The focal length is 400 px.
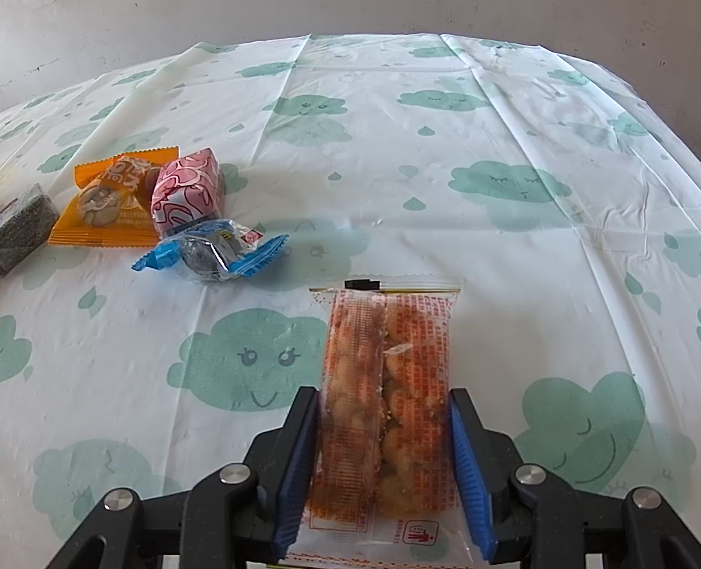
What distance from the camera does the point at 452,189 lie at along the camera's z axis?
0.206 metres

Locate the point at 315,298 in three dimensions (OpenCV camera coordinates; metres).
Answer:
(-0.014, 0.006, 0.159)

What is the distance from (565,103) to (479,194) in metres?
0.196

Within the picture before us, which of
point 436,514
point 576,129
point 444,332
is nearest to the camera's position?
point 436,514

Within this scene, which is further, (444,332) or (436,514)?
(444,332)

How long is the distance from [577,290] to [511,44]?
44.8cm

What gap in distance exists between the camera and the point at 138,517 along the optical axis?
0.203 feet

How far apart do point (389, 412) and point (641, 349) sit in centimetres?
11.5

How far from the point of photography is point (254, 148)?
9.67 inches

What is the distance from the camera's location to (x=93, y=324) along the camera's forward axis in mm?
157

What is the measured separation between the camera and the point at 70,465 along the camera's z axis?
112mm

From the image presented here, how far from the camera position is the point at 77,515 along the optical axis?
0.327 ft

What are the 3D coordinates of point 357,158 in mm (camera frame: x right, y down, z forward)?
(4, -75, 230)

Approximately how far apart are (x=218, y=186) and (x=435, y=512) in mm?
179

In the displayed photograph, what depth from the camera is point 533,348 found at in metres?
0.139

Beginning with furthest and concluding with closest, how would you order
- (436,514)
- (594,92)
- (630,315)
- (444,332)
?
1. (594,92)
2. (630,315)
3. (444,332)
4. (436,514)

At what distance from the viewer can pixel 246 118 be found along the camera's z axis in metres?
0.281

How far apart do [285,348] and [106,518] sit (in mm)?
94

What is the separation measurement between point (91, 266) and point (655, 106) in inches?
61.06

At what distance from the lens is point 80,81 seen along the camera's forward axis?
104.3 centimetres

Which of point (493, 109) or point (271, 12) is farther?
point (271, 12)

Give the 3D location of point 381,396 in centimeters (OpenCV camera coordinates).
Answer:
(0.9, 3.2, 11.0)
